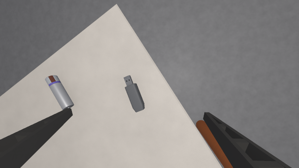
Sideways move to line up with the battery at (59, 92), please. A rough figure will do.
4 inches left
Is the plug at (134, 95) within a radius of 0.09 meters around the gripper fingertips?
yes
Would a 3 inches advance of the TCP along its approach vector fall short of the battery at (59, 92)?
no
